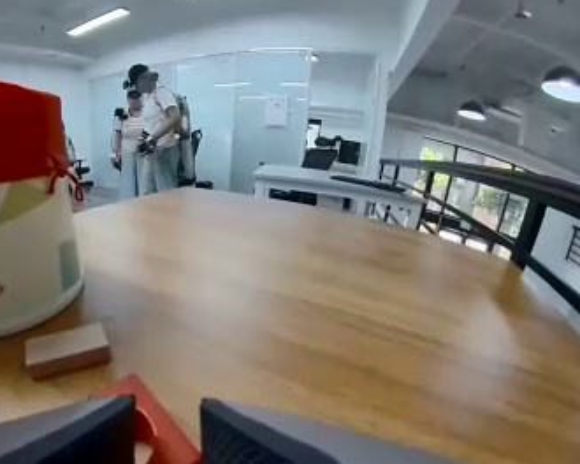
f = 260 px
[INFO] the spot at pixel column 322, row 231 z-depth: 56 centimeters.
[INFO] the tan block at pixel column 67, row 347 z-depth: 12 centimeters.
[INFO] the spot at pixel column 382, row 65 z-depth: 346 centimeters.
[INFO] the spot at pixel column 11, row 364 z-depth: 10 centimeters.
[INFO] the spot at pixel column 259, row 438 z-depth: 7 centimeters.
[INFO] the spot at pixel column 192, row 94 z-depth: 386 centimeters.
